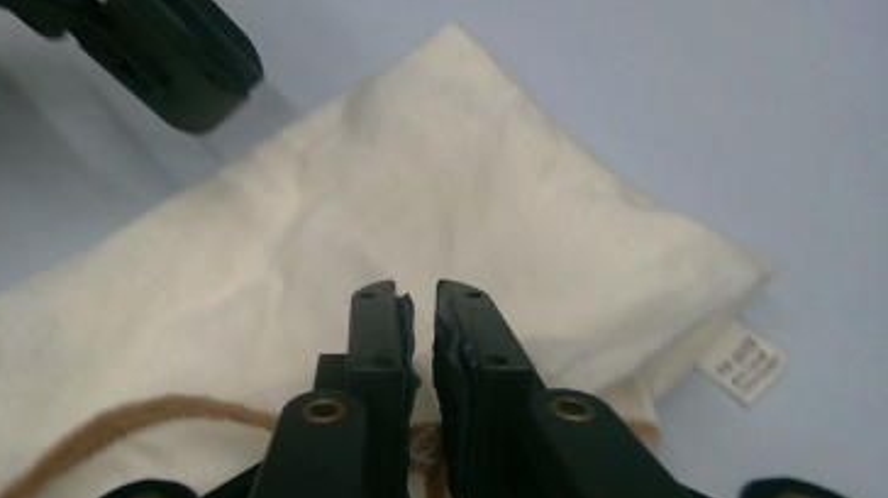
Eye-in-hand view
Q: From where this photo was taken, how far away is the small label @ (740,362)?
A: Around 14.3 cm.
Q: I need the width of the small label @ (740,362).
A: Around 2.0 cm.
